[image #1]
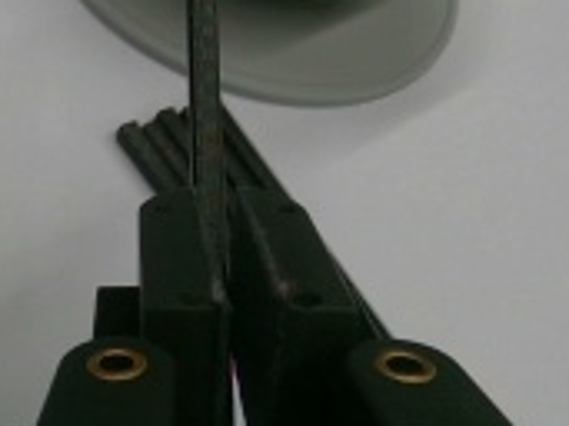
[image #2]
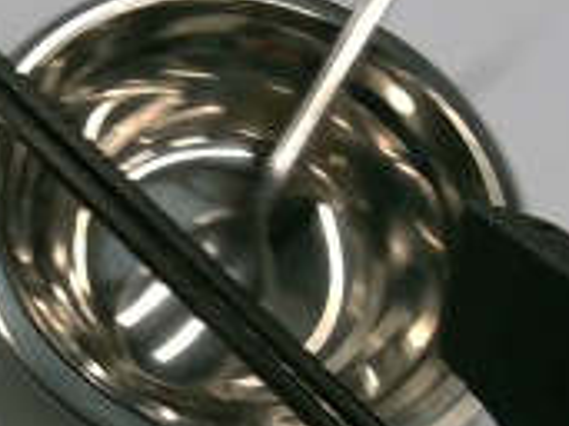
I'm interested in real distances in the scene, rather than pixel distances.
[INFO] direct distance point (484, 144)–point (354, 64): 4.0 cm.
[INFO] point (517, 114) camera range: 28.3 cm.
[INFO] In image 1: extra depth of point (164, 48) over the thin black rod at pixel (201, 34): 10.0 cm.
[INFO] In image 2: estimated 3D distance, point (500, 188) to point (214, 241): 7.5 cm.
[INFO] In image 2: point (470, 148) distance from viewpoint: 20.2 cm.
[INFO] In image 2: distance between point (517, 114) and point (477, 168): 9.2 cm.
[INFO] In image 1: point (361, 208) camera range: 22.1 cm.
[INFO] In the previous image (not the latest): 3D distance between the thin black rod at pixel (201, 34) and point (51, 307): 8.4 cm.
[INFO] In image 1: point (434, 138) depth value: 24.8 cm.
